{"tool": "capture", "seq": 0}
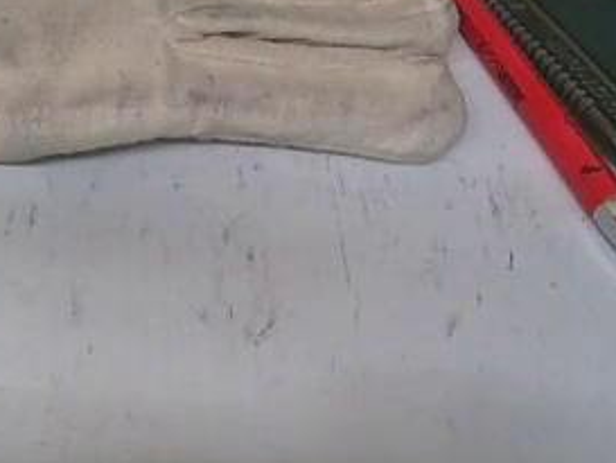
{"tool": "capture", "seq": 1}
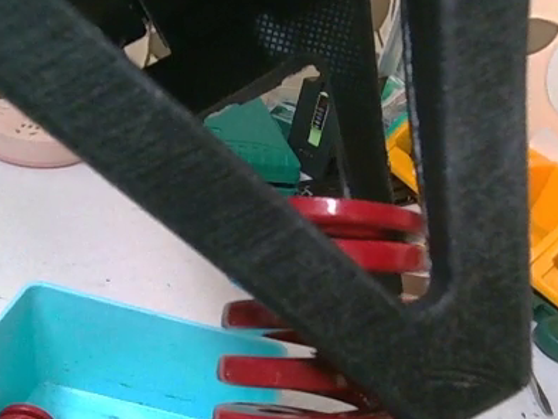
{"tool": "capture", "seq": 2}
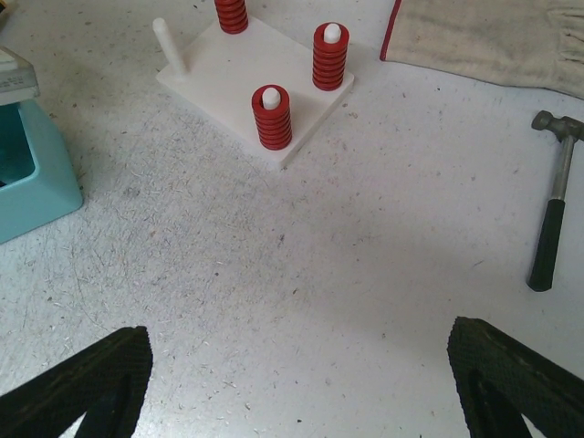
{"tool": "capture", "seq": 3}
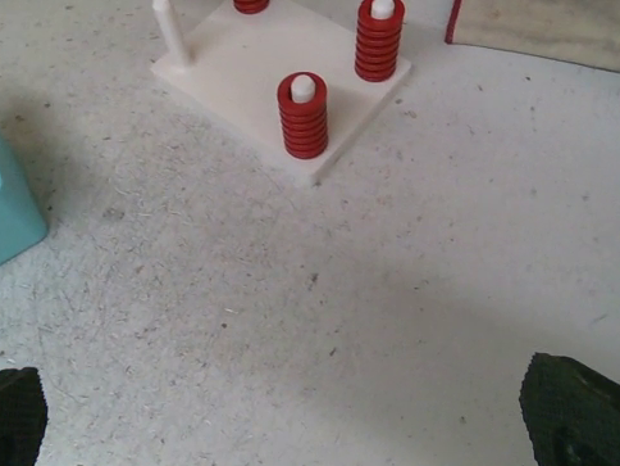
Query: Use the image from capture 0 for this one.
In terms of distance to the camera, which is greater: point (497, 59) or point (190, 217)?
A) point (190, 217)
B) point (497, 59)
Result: B)
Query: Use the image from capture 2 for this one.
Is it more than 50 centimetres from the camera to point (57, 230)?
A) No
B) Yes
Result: A)
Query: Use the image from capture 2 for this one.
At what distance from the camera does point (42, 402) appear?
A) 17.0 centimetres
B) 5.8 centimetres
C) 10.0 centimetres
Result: B)
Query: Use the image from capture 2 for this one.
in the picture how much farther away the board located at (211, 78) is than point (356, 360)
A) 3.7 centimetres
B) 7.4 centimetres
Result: B)
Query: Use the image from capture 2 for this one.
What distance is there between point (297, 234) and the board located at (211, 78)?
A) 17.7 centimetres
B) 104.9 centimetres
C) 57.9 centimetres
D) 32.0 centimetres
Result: A)
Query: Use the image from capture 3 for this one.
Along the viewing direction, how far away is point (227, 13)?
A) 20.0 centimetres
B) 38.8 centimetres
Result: B)
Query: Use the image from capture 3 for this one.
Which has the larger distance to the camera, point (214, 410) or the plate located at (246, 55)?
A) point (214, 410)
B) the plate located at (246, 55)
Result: B)
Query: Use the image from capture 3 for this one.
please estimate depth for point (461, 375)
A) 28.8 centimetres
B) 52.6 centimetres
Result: A)
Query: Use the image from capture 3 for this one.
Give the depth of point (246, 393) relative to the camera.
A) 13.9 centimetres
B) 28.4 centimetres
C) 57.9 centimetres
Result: B)
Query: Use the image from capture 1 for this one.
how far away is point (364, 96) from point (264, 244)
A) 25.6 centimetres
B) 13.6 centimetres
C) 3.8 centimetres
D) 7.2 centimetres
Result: D)
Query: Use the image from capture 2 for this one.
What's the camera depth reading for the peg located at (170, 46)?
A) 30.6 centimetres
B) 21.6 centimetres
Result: A)
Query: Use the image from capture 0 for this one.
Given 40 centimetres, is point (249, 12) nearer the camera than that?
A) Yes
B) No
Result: A)
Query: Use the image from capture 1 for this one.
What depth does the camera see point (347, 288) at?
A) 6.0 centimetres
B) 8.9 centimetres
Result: A)
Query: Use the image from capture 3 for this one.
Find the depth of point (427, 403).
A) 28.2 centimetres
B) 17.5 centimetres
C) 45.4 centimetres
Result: A)
